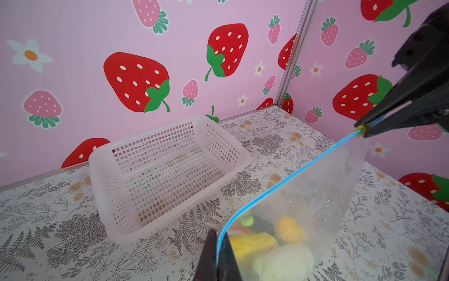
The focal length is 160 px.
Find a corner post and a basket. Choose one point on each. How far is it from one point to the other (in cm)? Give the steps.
Corner post: at (292, 61), depth ≈ 78.5 cm
Basket: at (156, 185), depth ≈ 45.5 cm
Difference across the image ≈ 75.2 cm
Depth difference = 78.5 - 45.5 = 33.0 cm
Total distance = sqrt(difference across the image^2 + depth difference^2) = sqrt(75.2^2 + 33.0^2) = 82.1 cm
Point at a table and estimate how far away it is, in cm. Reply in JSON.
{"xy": [48, 219], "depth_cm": 37.4}
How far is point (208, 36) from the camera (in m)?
0.524
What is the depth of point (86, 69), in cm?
40.6
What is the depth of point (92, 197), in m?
0.421
